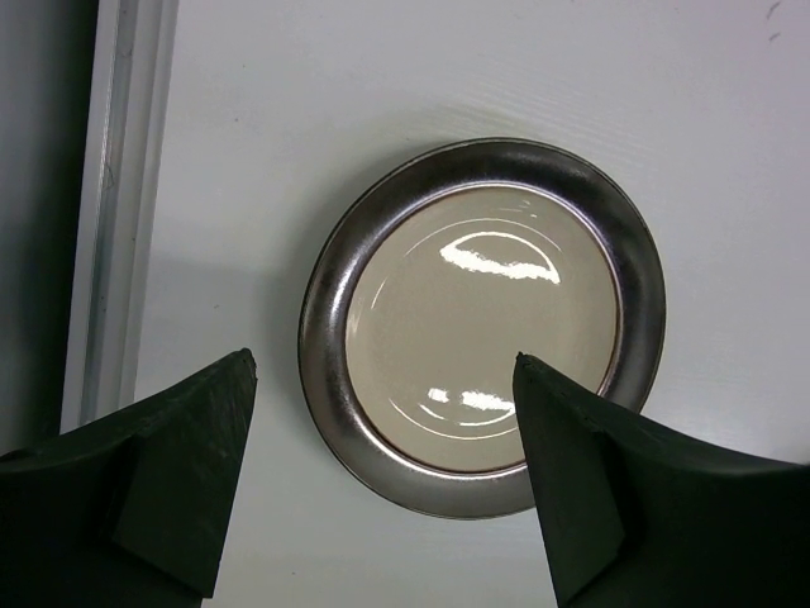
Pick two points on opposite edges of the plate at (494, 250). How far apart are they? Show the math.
Physical span ≈ 22.0 cm
Edges: (334, 451), (623, 193)
Span in the image = √((623 − 334)² + (451 − 193)²) = 387 px
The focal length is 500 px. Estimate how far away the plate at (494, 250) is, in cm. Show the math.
Distance = focal length × physical span ÷ span in the image = 500 × 22.0 ÷ 387 = 28.4 cm
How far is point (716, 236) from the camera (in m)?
0.34
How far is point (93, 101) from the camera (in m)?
0.28
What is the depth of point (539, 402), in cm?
12.1
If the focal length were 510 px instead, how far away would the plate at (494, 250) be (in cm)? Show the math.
Distance = focal length × physical span ÷ span in the image = 510 × 22.0 ÷ 387 = 29.0 cm
